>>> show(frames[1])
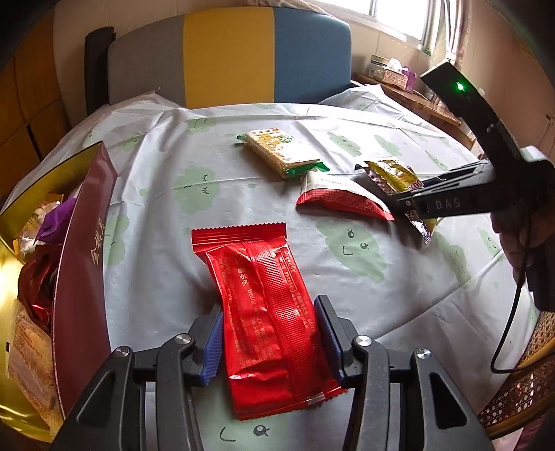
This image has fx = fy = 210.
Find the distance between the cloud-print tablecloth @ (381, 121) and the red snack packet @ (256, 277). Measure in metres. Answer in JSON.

{"result_m": 0.461}

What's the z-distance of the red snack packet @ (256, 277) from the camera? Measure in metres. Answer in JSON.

{"result_m": 0.113}

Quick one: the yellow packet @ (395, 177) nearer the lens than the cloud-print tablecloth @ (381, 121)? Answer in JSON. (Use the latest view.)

{"result": true}

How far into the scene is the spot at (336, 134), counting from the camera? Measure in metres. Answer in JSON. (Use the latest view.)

{"result_m": 0.291}

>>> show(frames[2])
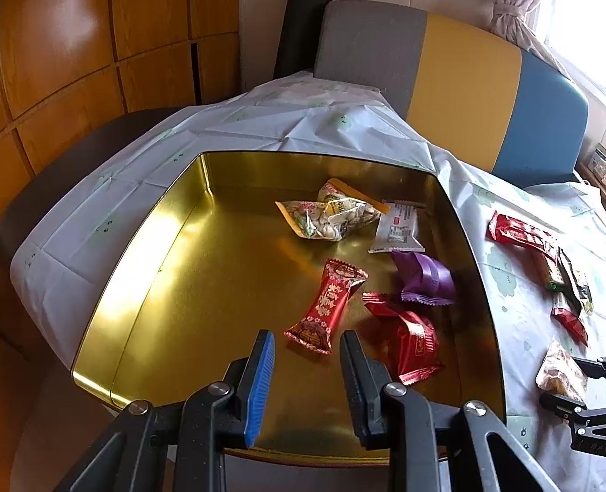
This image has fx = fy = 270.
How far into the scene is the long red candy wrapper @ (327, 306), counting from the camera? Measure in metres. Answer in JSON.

{"result_m": 0.189}

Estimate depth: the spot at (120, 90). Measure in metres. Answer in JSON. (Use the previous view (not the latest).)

{"result_m": 0.560}

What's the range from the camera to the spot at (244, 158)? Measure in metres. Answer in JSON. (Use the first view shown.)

{"result_m": 0.221}

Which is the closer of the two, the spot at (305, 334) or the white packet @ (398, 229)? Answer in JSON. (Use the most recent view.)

{"result": "spot at (305, 334)"}

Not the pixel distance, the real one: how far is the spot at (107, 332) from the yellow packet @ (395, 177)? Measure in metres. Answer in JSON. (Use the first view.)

{"result_m": 0.285}

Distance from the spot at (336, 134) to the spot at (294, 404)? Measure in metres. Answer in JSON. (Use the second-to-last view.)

{"result_m": 0.337}

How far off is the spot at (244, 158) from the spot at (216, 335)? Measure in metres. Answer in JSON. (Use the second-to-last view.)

{"result_m": 0.190}

